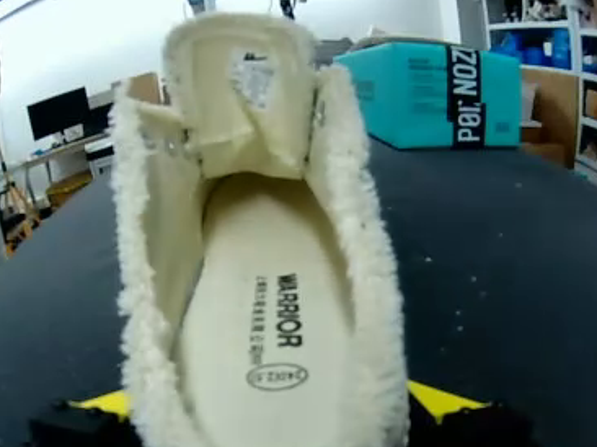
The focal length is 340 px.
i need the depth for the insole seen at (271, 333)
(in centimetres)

9.3

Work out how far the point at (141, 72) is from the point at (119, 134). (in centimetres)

329.1

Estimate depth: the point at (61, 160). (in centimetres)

278.1

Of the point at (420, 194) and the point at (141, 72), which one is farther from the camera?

point at (141, 72)

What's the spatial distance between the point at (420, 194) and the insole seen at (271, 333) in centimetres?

23.3

